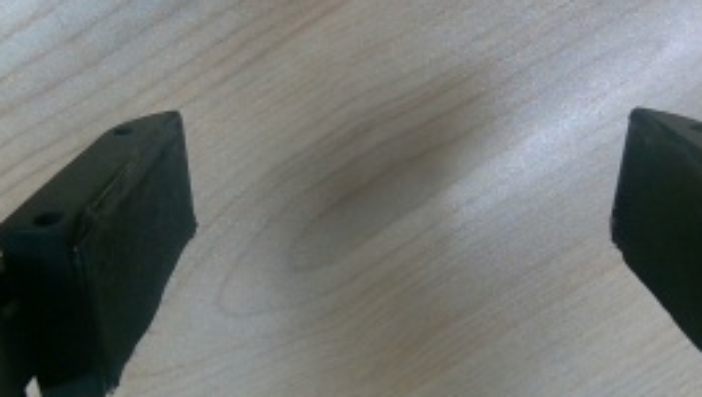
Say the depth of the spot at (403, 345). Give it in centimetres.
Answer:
About 15.2 centimeters.
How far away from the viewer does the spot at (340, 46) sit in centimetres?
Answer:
About 13.3 centimeters.
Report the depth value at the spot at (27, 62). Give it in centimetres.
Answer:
About 13.3 centimeters.
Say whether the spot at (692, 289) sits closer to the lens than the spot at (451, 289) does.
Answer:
Yes.
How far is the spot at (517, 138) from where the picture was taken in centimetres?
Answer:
About 13.9 centimeters.
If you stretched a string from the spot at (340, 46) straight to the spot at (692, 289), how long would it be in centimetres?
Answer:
About 8.7 centimeters.
